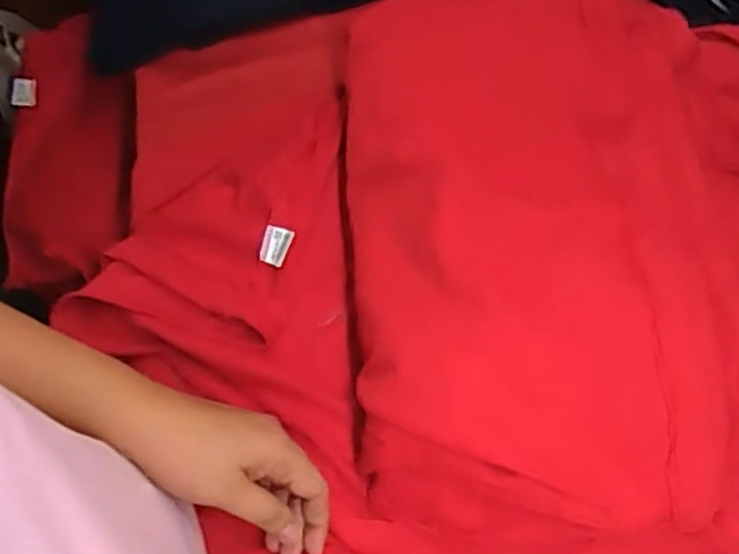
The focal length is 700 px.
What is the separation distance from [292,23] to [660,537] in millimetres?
648

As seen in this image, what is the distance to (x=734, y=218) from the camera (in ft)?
1.825

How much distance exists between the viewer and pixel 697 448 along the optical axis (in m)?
0.447

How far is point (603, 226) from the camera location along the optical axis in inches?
20.16

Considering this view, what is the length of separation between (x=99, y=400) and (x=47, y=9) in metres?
0.765

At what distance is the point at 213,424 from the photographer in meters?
0.450

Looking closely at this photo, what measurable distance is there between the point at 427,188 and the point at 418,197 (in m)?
0.010

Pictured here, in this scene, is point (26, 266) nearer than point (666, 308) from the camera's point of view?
No

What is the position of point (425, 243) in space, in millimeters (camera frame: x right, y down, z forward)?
(43, -25, 530)

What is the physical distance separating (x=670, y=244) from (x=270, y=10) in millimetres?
531

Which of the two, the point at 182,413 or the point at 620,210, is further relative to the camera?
the point at 620,210

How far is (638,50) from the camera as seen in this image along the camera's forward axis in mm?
614

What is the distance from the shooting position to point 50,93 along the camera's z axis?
93.8 cm

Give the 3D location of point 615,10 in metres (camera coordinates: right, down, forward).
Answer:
(0.220, -0.237, 0.622)

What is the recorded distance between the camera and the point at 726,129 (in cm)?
61.4

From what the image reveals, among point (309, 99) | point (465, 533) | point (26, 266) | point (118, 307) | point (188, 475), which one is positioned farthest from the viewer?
point (26, 266)

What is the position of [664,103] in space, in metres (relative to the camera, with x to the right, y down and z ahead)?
(0.261, -0.153, 0.608)

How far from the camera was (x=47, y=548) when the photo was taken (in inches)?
11.30

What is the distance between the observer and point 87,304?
0.607m

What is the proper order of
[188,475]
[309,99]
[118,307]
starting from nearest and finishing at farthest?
[188,475]
[118,307]
[309,99]

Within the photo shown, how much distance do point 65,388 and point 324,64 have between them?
1.498 ft

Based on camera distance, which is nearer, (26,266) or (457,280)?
(457,280)

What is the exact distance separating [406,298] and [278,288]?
14.2cm
